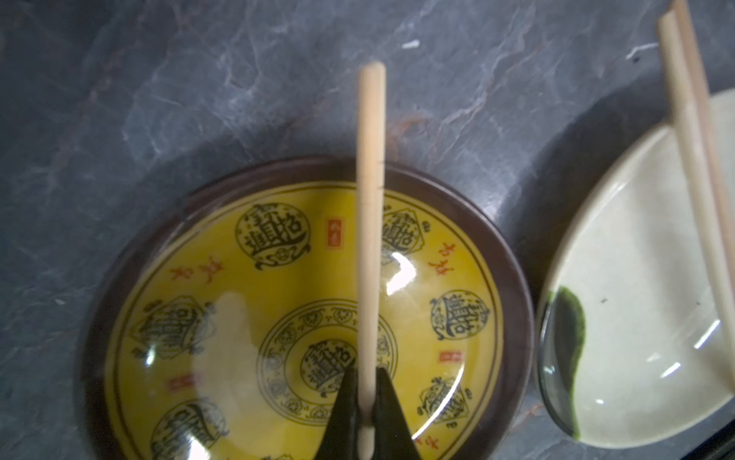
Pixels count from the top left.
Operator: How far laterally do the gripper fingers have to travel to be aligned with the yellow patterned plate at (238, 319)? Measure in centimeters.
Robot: left by 4.4 centimeters
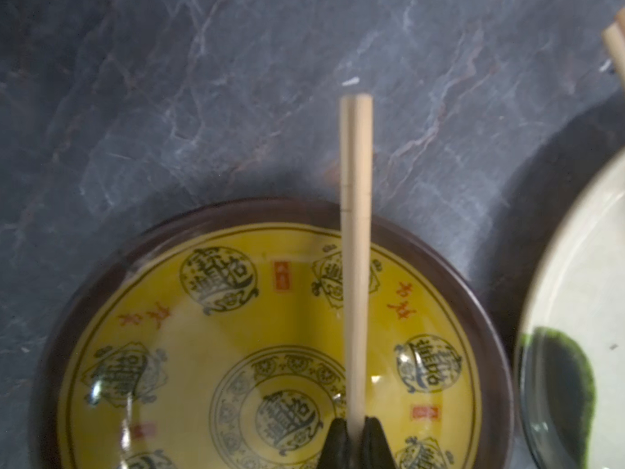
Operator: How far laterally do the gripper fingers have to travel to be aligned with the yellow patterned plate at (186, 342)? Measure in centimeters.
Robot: left by 5.5 centimeters
